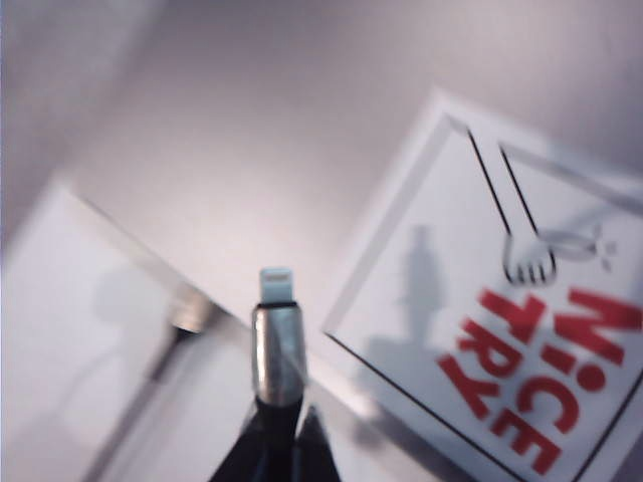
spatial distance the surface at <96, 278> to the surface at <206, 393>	8 cm
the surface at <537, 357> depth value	12 cm
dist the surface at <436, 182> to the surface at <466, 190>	1 cm
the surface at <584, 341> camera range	12 cm
